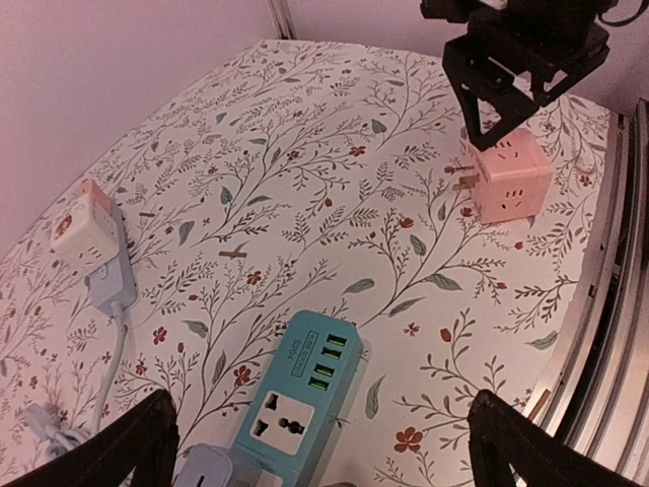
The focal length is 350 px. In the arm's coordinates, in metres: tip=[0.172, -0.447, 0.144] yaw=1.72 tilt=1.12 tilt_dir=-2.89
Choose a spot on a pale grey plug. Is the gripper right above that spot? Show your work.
Pale grey plug: pixel (208, 469)
Spot straight below the gripper: (364, 447)
Error right in the image ≈ -0.073 m
Error up in the image ≈ -0.019 m
Image right, in the arm's axes = (cos(yaw), sin(yaw)) = (cos(1.72), sin(1.72)) = (-0.149, 0.989)
Image up, in the arm's axes = (-sin(yaw), cos(yaw)) = (-0.989, -0.149)
Move = error right · image right + error up · image up = -0.073 · (-0.149, 0.989) + (-0.019) · (-0.989, -0.149) = (0.030, -0.069) m
Target = tip + move = (0.172, -0.447) + (0.030, -0.069) = (0.202, -0.516) m
Length of the move = √(0.030² + (-0.069)²) = 0.075 m
Lined up (within 0.02 m)? 0.075 ≥ 0.02, so no
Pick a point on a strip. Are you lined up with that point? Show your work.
Strip: pixel (294, 401)
Spot straight below the gripper: (364, 447)
Error right in the image ≈ -0.039 m
Error up in the image ≈ 0.028 m
Image right, in the arm's axes = (cos(yaw), sin(yaw)) = (cos(1.72), sin(1.72)) = (-0.149, 0.989)
Image up, in the arm's axes = (-sin(yaw), cos(yaw)) = (-0.989, -0.149)
Move = error right · image right + error up · image up = -0.039 · (-0.149, 0.989) + 0.028 · (-0.989, -0.149) = (-0.022, -0.043) m
Target = tip + move = (0.172, -0.447) + (-0.022, -0.043) = (0.150, -0.490) m
Length of the move = √((-0.022)² + (-0.043)²) = 0.048 m
Lined up (within 0.02 m)? 0.048 ≥ 0.02, so no
